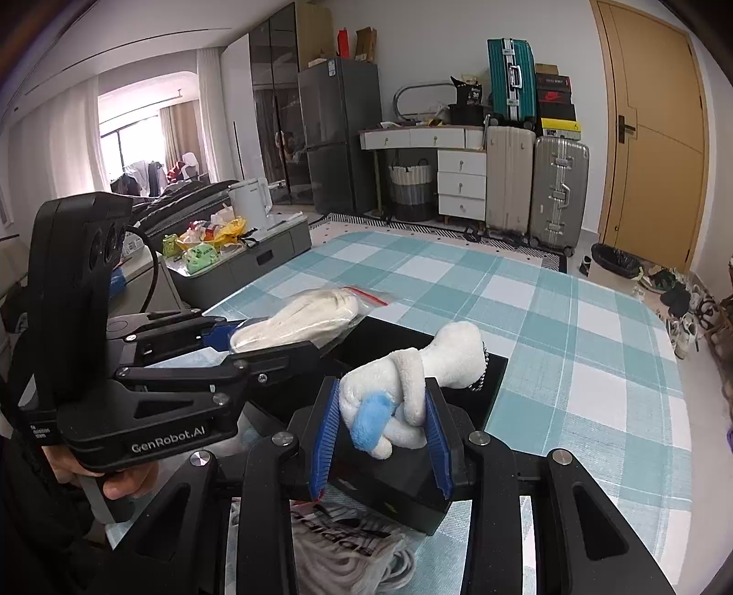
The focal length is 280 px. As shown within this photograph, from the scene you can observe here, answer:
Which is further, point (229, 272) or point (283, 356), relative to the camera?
point (229, 272)

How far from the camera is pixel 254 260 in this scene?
95.4 centimetres

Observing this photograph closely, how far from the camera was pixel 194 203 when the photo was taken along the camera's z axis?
4.858 ft

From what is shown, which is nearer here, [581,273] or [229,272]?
[229,272]

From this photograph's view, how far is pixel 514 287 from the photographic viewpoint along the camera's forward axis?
39.7 cm

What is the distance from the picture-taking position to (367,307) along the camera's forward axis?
0.18 m

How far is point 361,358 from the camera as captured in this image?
0.863 feet

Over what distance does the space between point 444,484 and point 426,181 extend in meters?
2.10

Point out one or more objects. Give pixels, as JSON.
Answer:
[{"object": "rope bag", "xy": [298, 320]}, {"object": "bagged white cord", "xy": [347, 558]}]

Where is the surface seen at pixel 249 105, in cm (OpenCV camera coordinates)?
(-144.1, -233.9, 219.4)

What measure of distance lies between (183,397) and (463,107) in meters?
1.99

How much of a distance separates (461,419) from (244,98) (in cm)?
358.5

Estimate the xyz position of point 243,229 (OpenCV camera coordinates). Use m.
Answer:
(-0.495, -0.317, 0.901)

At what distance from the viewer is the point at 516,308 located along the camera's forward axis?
354 millimetres

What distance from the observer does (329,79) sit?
1619mm

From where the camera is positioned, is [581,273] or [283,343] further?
[581,273]

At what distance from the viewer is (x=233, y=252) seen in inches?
34.55

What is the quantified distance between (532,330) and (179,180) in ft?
14.77
